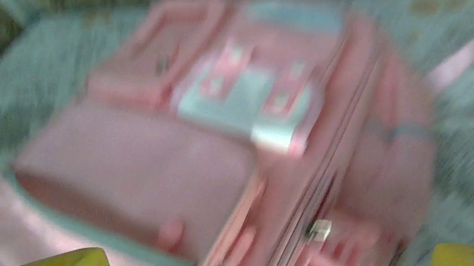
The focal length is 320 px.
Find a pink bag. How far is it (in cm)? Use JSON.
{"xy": [242, 157], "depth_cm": 22.1}
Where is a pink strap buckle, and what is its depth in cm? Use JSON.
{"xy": [233, 60], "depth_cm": 27.8}
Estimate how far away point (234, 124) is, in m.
0.245
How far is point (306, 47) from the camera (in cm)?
28.5
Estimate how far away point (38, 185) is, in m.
0.242
